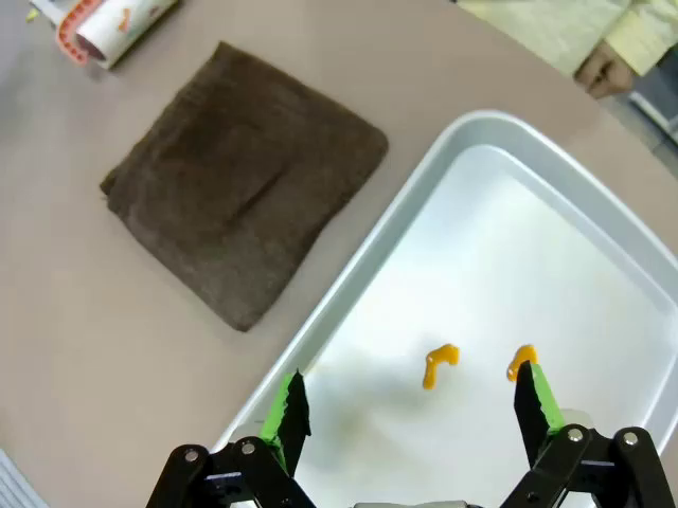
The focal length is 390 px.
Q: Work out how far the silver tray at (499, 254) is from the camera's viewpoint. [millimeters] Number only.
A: 247
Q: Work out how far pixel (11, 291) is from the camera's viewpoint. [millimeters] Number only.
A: 252
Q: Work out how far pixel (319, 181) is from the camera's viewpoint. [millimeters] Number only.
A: 251
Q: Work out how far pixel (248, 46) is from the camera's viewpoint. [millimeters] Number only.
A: 279
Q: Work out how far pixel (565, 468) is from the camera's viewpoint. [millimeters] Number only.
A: 66
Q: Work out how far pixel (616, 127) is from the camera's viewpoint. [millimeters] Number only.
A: 262
